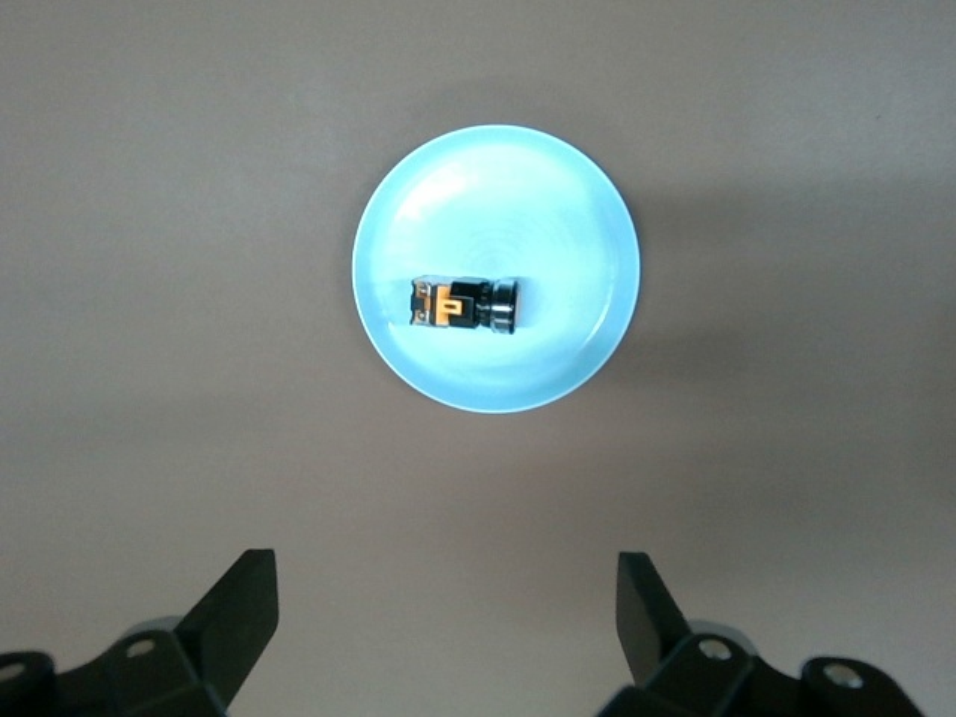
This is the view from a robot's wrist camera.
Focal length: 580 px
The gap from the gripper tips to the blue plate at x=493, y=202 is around 27 cm.
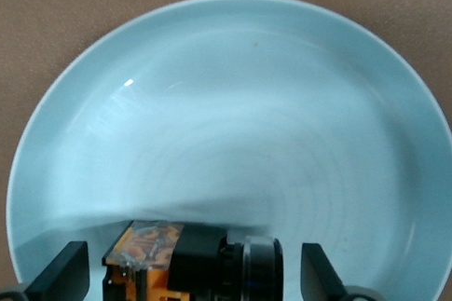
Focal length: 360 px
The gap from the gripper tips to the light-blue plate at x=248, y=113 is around 7 cm.
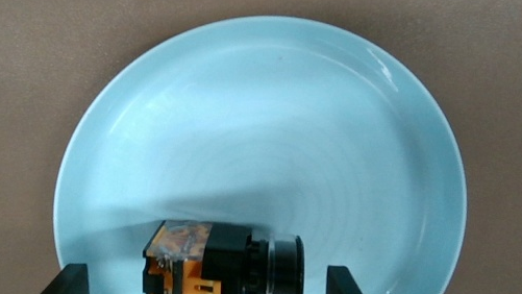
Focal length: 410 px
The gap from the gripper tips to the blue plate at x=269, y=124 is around 8 cm.
